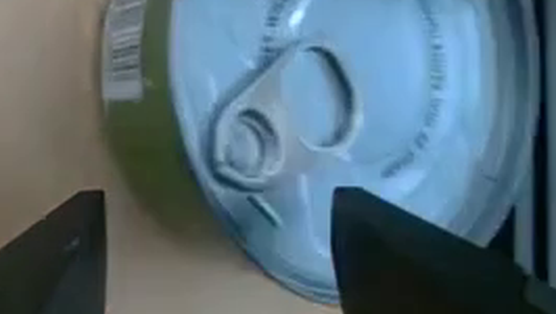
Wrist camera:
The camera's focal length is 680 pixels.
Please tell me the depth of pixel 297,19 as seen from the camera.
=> 12.3 cm
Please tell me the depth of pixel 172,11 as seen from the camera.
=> 10.8 cm
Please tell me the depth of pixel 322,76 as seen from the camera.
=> 12.7 cm
